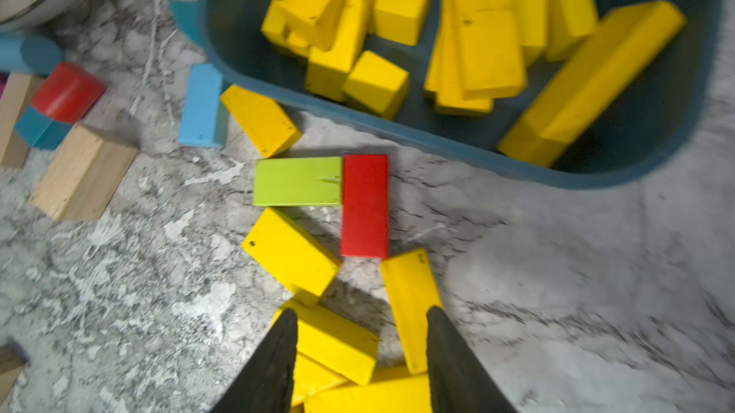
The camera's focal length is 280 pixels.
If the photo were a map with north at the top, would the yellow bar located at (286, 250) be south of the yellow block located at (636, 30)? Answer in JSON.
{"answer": "yes"}
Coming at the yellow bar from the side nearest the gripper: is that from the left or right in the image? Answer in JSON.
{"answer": "right"}
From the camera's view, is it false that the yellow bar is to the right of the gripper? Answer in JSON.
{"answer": "yes"}
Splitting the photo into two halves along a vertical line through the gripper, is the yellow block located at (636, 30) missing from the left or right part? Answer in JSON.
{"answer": "left"}
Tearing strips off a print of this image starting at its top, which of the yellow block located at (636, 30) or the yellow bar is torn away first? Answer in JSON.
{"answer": "the yellow block"}
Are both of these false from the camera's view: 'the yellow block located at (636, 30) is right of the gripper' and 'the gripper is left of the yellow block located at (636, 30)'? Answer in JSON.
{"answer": "no"}
